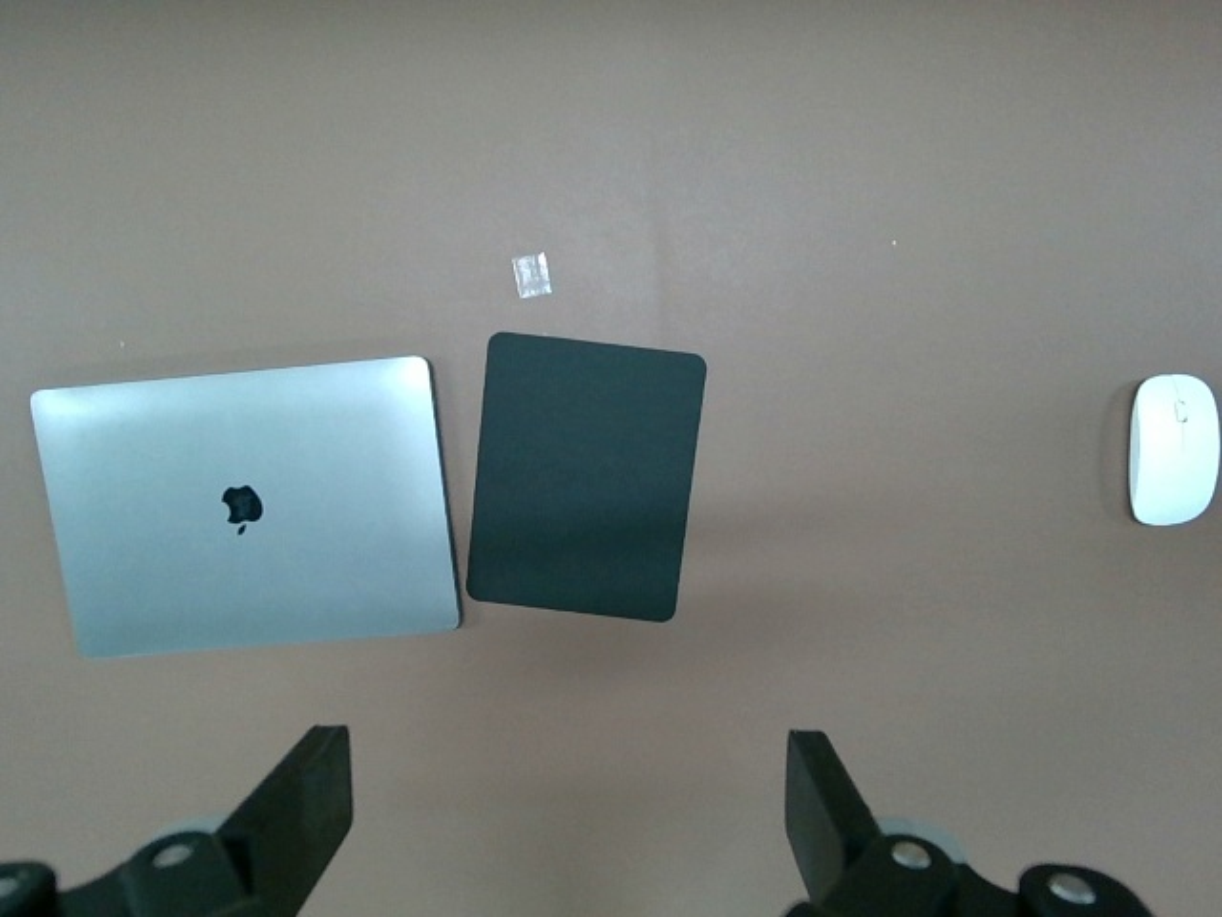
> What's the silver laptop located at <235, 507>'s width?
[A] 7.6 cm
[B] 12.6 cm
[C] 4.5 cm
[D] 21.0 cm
D
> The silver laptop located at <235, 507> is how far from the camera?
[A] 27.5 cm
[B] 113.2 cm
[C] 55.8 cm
C
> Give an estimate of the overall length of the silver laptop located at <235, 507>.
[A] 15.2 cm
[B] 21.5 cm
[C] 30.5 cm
C
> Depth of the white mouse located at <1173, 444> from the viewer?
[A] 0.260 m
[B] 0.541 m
B
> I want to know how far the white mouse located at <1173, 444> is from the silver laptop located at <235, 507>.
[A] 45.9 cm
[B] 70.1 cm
B
